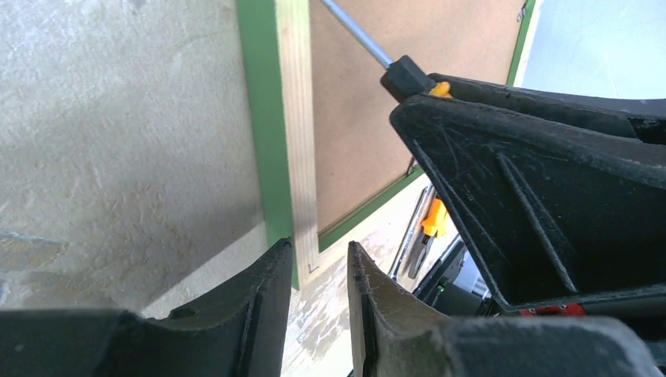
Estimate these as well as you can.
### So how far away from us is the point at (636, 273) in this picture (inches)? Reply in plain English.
The point at (636, 273) has a depth from the camera of 3.6 in.

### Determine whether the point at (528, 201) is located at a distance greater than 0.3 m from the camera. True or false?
false

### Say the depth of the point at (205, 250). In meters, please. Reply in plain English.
The camera is separated from the point at (205, 250) by 0.139 m.

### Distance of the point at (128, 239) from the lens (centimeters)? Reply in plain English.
The point at (128, 239) has a depth from the camera of 11.2 cm.

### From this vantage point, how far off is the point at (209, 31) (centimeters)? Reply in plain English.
The point at (209, 31) lies at roughly 10.9 cm from the camera.

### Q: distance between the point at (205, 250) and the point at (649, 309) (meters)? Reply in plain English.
A straight line from the point at (205, 250) to the point at (649, 309) would be 0.152 m long.

